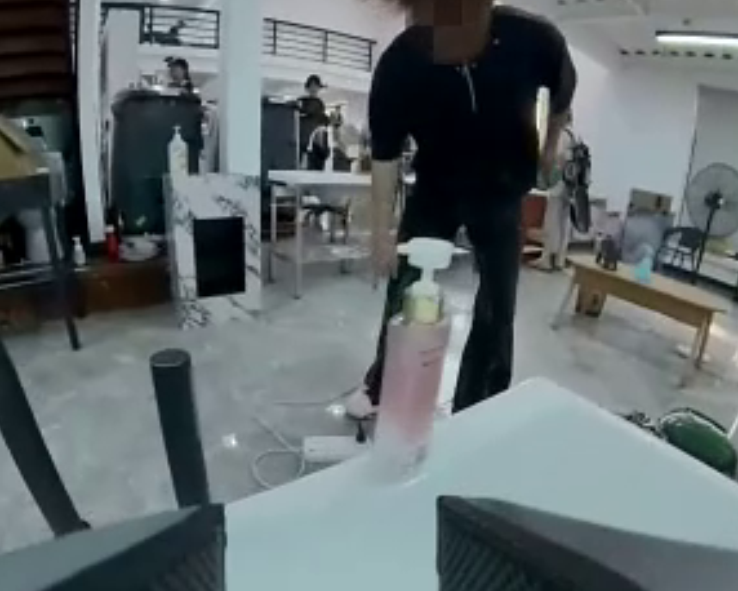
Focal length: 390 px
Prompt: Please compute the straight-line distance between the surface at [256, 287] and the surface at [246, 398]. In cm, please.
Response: 80.4 centimetres

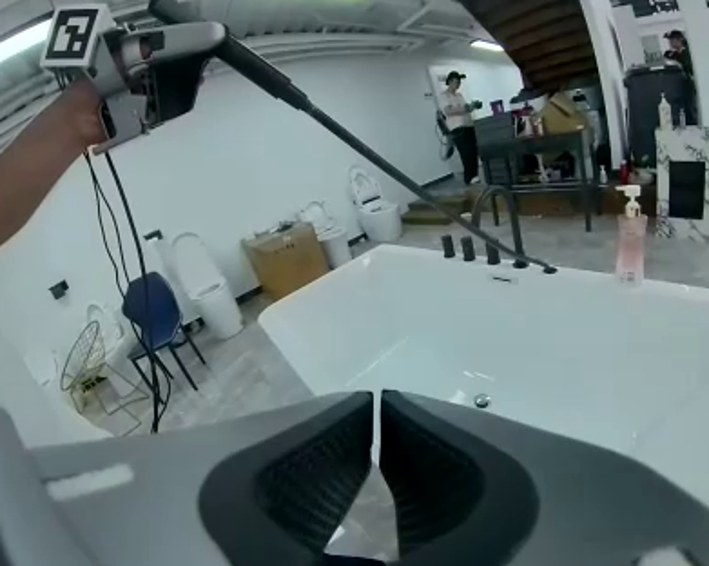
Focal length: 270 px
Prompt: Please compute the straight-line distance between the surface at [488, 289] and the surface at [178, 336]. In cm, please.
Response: 297.9 centimetres

